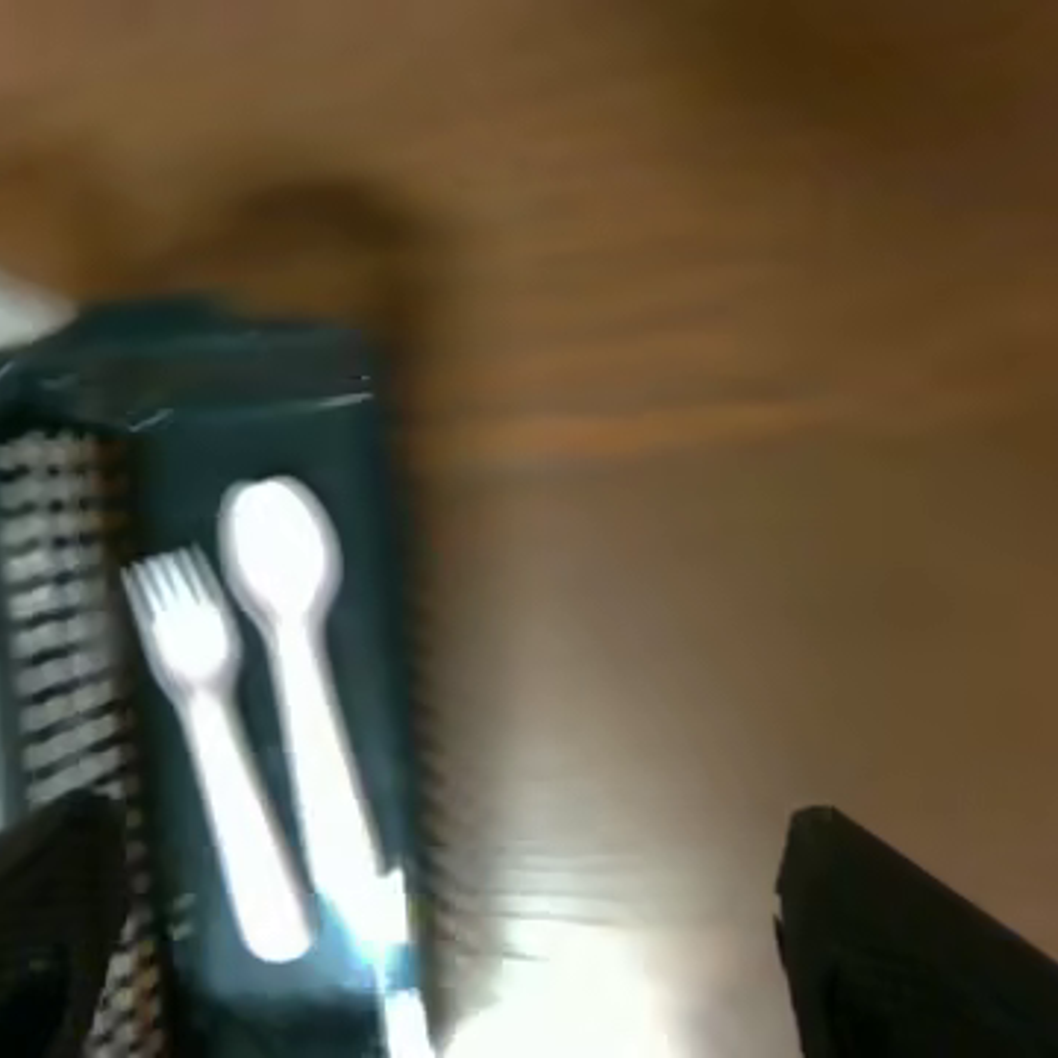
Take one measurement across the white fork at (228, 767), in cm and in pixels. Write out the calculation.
Physical size ~ 15.9 cm
Edge pixels: (164, 557), (287, 959)
Apparent size = sqrt((287 - 164)**2 + (959 - 557)**2) = 420 px
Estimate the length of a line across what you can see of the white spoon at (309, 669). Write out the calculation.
Physical size ~ 17.9 cm
Edge pixels: (262, 480), (378, 945)
Apparent size = sqrt((378 - 262)**2 + (945 - 480)**2) = 479 px
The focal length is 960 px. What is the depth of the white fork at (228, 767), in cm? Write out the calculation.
Depth = focal length * physical size / apparent size = 960 * 15.9 / 420 = 36.3 cm
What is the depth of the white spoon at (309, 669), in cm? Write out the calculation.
Depth = focal length * physical size / apparent size = 960 * 17.9 / 479 = 35.9 cm
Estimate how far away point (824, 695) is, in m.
0.333
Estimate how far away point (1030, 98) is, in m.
0.313
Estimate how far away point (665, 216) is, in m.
0.334
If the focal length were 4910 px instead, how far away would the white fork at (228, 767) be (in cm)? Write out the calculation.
Depth = focal length * physical size / apparent size = 4910 * 15.9 / 420 = 185.9 cm
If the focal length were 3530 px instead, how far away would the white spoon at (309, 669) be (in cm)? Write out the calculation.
Depth = focal length * physical size / apparent size = 3530 * 17.9 / 479 = 131.9 cm
